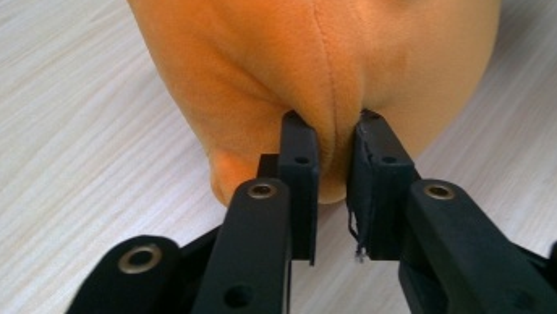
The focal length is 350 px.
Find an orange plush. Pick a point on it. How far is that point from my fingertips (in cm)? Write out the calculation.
Where the fingertips would meet: at (331, 143), depth ≈ 11.4 cm
Orange plush: at (321, 20), depth ≈ 9.7 cm
Forward = object depth - fingertip depth = 9.7 - 11.4 = -1.7 cm
Right of the fingertips ≈ -0.4 cm
Down from the fingertips ≈ -3.5 cm
Total distance = sqrt(forward^2 + right^2 + down^2) = sqrt((-1.7)^2 + (-0.4)^2 + (-3.5)^2) = 3.9 cm
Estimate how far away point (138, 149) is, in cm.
18.0
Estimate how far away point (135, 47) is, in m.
0.220
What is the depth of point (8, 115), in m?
0.200
